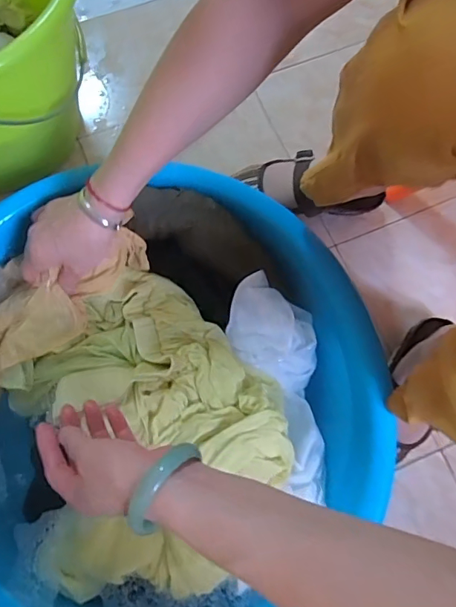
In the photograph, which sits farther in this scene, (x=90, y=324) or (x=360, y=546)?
(x=90, y=324)

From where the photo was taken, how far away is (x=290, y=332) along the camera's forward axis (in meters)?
0.52

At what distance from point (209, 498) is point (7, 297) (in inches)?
12.91

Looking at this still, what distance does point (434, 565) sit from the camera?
25.0cm

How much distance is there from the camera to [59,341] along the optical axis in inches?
18.30

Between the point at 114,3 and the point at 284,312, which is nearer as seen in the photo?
the point at 284,312

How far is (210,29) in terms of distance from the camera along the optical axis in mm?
287

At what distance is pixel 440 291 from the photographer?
722 millimetres

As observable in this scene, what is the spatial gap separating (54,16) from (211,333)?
350 millimetres

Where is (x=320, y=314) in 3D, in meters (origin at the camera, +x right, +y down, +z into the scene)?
(0.098, 0.007, 0.549)

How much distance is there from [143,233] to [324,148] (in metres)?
0.38

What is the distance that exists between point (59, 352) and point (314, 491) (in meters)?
0.29

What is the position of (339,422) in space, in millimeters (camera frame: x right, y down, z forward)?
(109, 120, 530)

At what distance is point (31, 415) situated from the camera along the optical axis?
1.538 ft

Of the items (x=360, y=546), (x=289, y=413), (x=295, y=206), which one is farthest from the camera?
(x=295, y=206)

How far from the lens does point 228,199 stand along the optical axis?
50.4 centimetres

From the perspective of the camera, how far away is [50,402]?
0.47m

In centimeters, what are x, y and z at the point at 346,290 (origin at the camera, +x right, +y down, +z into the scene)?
(12.7, -2.0, 54.9)

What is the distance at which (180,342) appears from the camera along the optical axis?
0.49m

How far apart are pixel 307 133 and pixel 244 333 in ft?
1.24

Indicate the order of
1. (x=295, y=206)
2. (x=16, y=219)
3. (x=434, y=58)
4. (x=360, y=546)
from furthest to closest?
1. (x=295, y=206)
2. (x=16, y=219)
3. (x=360, y=546)
4. (x=434, y=58)

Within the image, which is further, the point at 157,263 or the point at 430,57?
the point at 157,263

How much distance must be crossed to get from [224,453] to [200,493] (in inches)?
5.99
